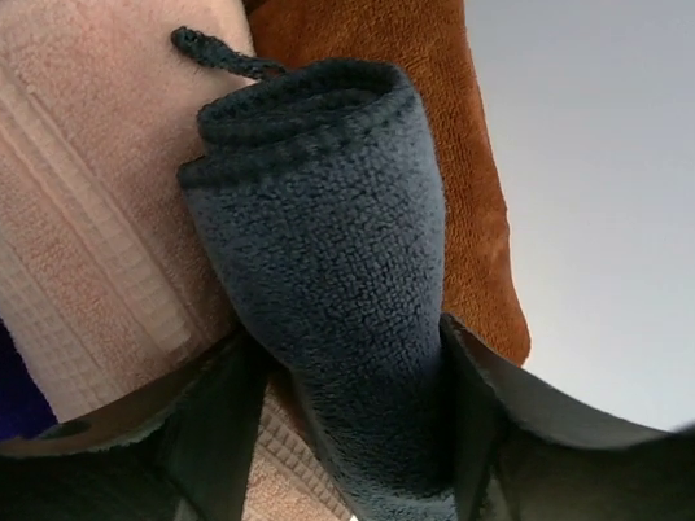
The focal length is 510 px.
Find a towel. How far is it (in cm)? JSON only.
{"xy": [315, 197], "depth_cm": 8.4}
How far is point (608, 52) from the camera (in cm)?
26.6
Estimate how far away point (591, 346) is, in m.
0.40
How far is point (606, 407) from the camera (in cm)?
44.0
